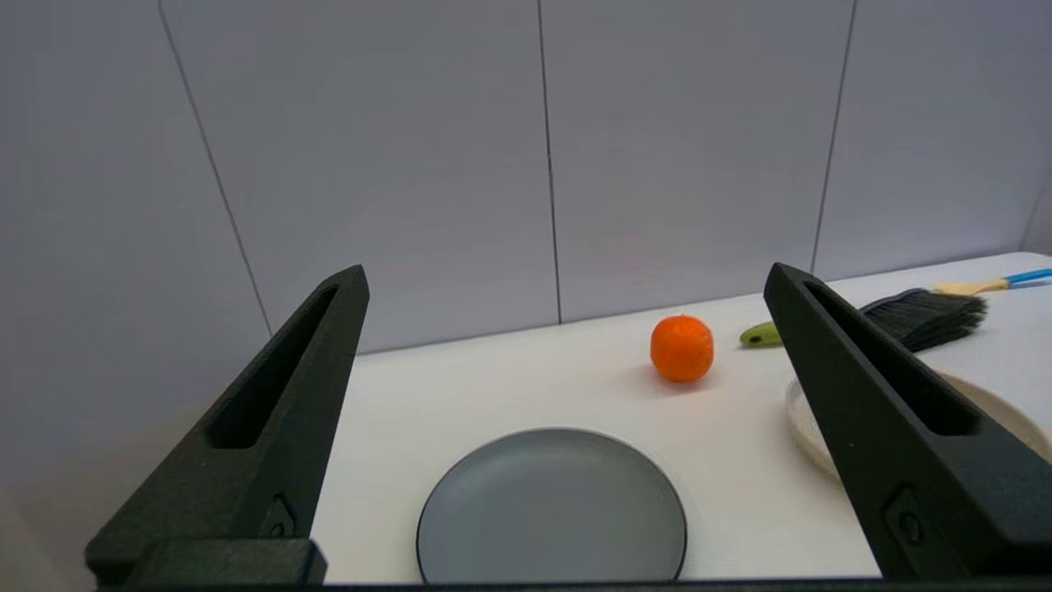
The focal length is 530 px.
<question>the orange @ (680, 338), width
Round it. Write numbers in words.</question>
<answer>Three inches.</answer>
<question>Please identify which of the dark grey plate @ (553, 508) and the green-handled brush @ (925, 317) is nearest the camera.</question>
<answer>The dark grey plate.</answer>
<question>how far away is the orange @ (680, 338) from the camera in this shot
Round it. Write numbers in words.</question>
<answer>Twenty-four inches.</answer>
